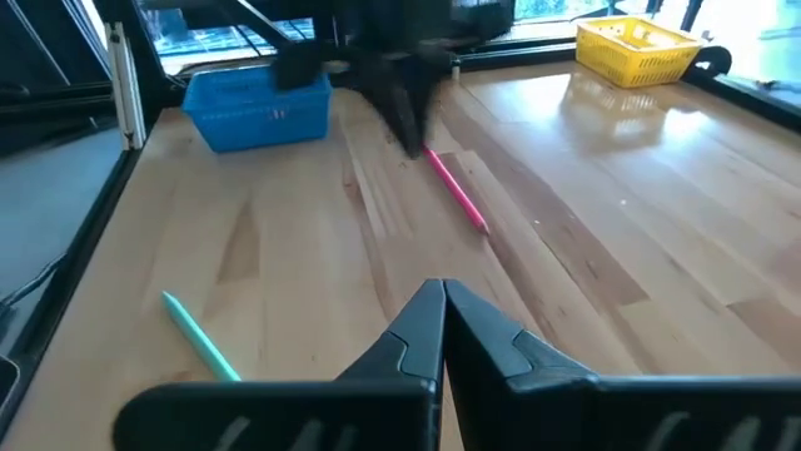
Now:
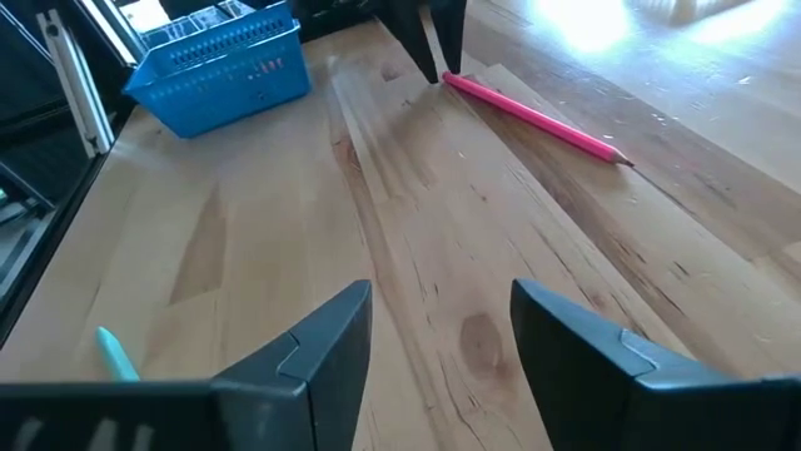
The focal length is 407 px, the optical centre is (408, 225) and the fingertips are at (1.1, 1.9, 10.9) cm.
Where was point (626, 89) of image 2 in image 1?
[554, 190]
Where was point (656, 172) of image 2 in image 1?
[560, 251]
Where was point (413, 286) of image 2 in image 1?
[400, 297]
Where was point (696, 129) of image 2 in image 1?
[589, 227]
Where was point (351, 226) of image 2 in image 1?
[357, 249]
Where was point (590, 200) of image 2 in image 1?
[518, 261]
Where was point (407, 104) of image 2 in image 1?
[403, 166]
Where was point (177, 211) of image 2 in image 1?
[215, 210]
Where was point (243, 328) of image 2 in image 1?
[280, 310]
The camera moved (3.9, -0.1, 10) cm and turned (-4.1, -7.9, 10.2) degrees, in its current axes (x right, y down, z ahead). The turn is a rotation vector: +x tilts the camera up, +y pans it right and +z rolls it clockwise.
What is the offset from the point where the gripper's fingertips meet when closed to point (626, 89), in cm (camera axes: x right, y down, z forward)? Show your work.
Same point in image 1: (554, 190)
Lens distortion: small
With the camera's turn undone = (554, 190) rotated by (4.1, 7.9, -10.2) degrees = (611, 125)
Shift in y = 125 - 89 = 36 px
Pixels from centre = 125 - 225 = -100 px
Depth = (focal length * move down - pixels from centre * move ahead) / shift = (407 * (-0.1) - (-100) * 10) / 36 = (-40.7 - (-1000)) / 36 = 959.3 / 36 = 26.6 cm
Right of the camera ≈ 14.4 cm
Down from the camera ≈ -9.0 cm
Offset = (right, down, depth) - fingertips = (14.4, -9.0, 26.6) - (1.1, 1.9, 10.9) = (13.3, -10.9, 15.7) cm
Would closing now pinch that exact spot? no
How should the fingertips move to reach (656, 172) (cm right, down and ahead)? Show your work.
Same point in image 1: (560, 251)
Lens distortion: small
With the camera's turn undone = (560, 251) rotated by (4.1, 7.9, -10.2) degrees = (627, 188)
Shift in x = 627 - 656 = -29 px
Pixels from centre = 627 - 408 = 219 px
Depth = (focal length * move right - pixels from centre * move ahead) / shift = (407 * 3.9 - 219 * 10) / (-29) = (1587.3 - 2190) / (-29) = -602.7 / (-29) = 20.8 cm
Right of the camera = (x - centre x) * depth / focal length = (656 - 408) * 20.8 / 407 = 12.7 cm
Down from the camera = (y - centre y) * depth / focal length = (172 - 225) * 20.8 / 407 = -2.7 cm
Offset = (right, down, depth) - fingertips = (12.7, -2.7, 20.8) - (1.1, 1.9, 10.9) = (11.6, -4.6, 9.9) cm
Would closing now pinch that exact spot? no
